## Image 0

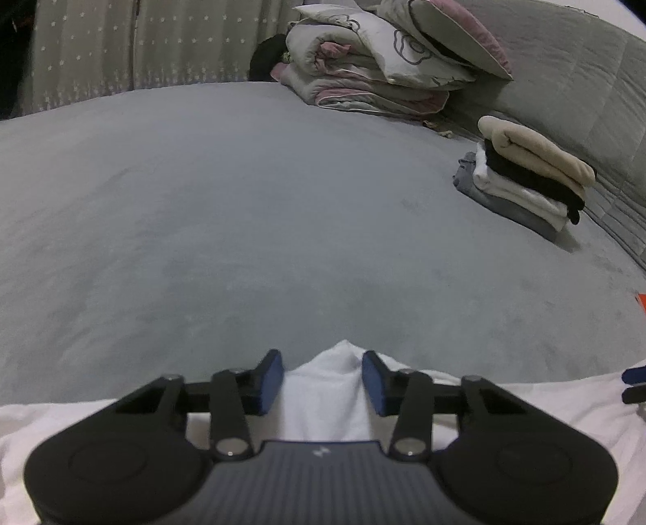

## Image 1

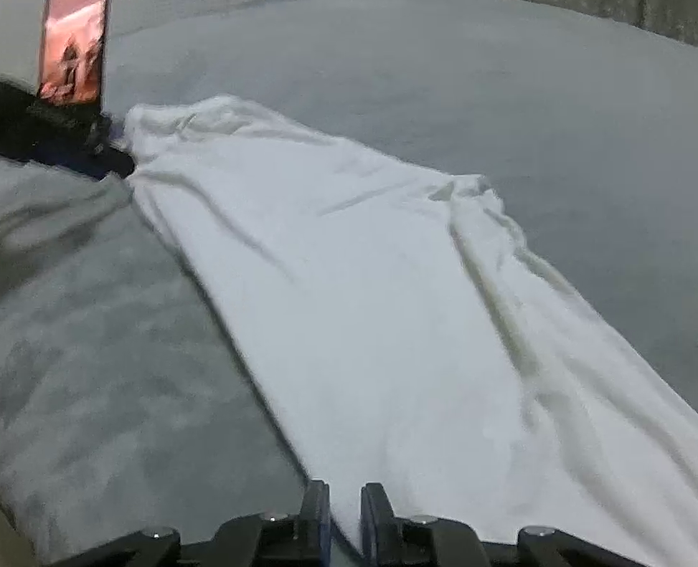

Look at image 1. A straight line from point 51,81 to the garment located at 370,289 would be 42.2 centimetres long.
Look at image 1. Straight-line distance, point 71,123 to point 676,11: 248.2 centimetres.
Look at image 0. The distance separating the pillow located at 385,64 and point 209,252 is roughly 76.7 centimetres.
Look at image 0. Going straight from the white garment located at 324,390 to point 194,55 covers 232.1 centimetres.
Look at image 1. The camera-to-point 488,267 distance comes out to 26.9 centimetres.
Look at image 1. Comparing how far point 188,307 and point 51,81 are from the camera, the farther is point 51,81.
